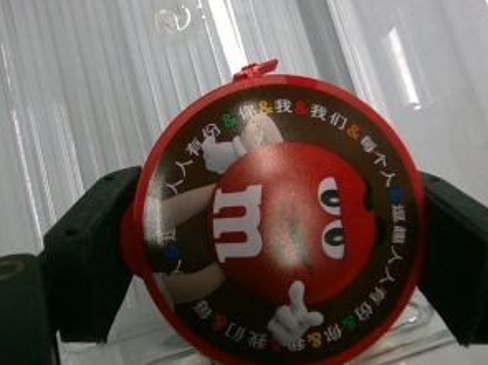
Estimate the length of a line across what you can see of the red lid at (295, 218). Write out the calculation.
Real span ~ 5.6 cm
Edges: (136, 218), (424, 218)
Span in pixels = 424 - 136 = 288 px
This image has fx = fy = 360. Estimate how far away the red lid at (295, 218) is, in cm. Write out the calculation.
Distance from the camera = focal length * real span / span in pixels = 360 * 5.6 / 288 = 7.0 cm
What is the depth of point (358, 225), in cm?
6.7
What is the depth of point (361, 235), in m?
0.067
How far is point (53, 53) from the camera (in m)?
0.155
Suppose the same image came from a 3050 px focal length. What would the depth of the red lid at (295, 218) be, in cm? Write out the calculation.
Distance from the camera = focal length * real span / span in pixels = 3050 * 5.6 / 288 = 59.3 cm
